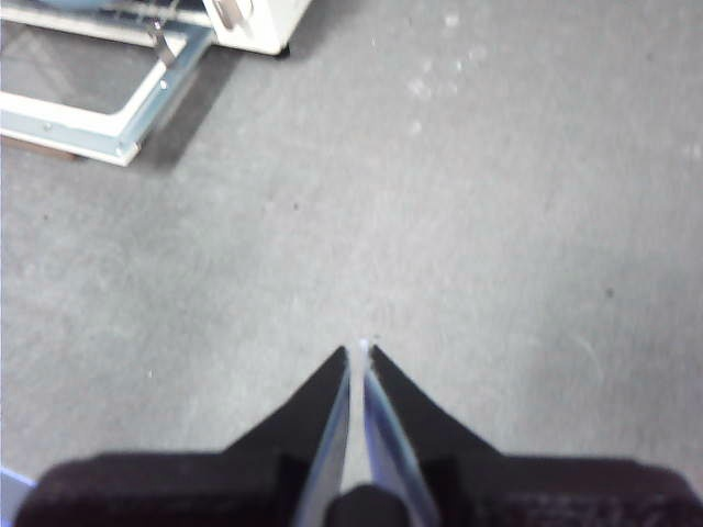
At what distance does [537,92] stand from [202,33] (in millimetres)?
310

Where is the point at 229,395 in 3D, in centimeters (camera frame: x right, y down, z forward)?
(-9.2, 9.4, 35.0)

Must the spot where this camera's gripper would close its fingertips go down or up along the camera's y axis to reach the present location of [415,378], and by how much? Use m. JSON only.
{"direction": "down", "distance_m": 0.055}

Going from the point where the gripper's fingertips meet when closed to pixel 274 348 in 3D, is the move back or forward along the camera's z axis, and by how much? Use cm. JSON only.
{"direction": "forward", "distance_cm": 22.8}

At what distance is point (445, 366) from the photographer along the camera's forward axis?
0.345 meters

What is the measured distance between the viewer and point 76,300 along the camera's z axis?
1.291 ft

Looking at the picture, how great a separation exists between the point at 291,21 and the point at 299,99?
7.0 cm

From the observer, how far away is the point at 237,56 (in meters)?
0.502

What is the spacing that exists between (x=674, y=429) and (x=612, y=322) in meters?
0.076

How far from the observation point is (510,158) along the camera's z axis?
41.7cm

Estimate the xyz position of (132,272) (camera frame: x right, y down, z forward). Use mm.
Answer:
(-184, 9, 400)

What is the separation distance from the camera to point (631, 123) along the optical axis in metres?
0.421

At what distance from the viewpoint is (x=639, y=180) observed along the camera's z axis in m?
0.396

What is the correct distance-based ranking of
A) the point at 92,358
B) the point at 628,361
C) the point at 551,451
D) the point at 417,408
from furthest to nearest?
the point at 92,358
the point at 628,361
the point at 551,451
the point at 417,408

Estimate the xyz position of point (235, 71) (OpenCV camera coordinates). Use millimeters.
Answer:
(-123, -188, 492)

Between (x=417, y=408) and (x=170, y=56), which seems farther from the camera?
(x=170, y=56)

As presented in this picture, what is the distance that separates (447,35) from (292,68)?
0.155 m

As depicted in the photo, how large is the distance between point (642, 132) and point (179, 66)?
40.2 cm

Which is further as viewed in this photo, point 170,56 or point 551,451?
point 170,56

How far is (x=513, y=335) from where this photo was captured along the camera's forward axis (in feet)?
1.149

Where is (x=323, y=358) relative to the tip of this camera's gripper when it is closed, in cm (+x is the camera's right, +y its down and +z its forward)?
(-2.6, 4.4, 22.2)

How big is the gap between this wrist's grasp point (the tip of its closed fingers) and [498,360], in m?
0.234

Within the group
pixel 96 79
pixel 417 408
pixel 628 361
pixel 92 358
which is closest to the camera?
pixel 417 408

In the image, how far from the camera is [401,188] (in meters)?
0.414

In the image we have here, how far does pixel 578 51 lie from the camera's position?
463 millimetres

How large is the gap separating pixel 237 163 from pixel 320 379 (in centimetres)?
36.8

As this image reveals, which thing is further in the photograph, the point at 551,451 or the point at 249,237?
the point at 249,237
